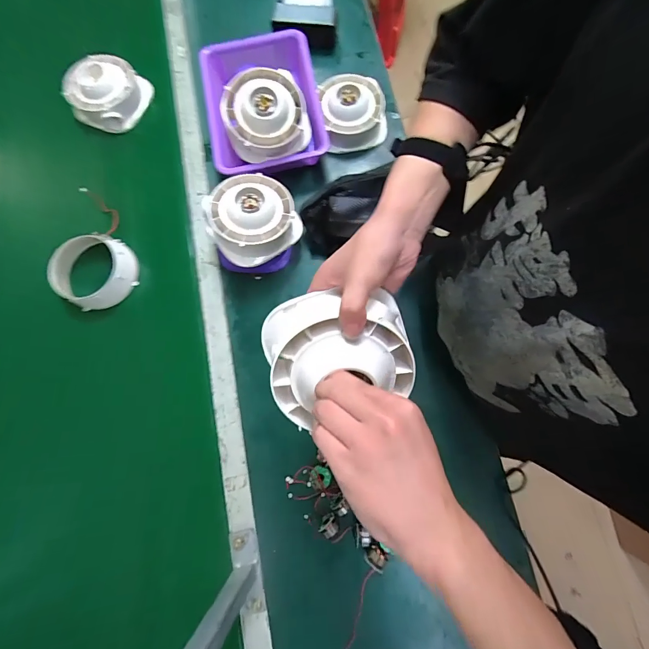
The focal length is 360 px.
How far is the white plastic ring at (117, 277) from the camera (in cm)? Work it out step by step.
Edge pixels: (46, 273), (139, 273)
True size ≈ 16.0 cm
Size in the image = 139 - 46 = 93 px
Depth = focal length · true size / size in the image = 360 · 16.0 / 93 = 61.9 cm
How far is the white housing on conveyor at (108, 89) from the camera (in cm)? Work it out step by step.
Edge pixels: (61, 94), (154, 94)
True size ≈ 18.6 cm
Size in the image = 154 - 61 = 93 px
Depth = focal length · true size / size in the image = 360 · 18.6 / 93 = 72.0 cm
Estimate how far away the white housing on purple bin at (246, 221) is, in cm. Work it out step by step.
Edge pixels: (231, 177), (273, 259)
True size ≈ 14.8 cm
Size in the image = √((273 - 231)² + (259 - 177)²) = 92 px
Depth = focal length · true size / size in the image = 360 · 14.8 / 92 = 57.9 cm
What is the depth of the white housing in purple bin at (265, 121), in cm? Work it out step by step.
Edge pixels: (263, 67), (263, 163)
True size ≈ 16.3 cm
Size in the image = 163 - 67 = 96 px
Depth = focal length · true size / size in the image = 360 · 16.3 / 96 = 61.1 cm
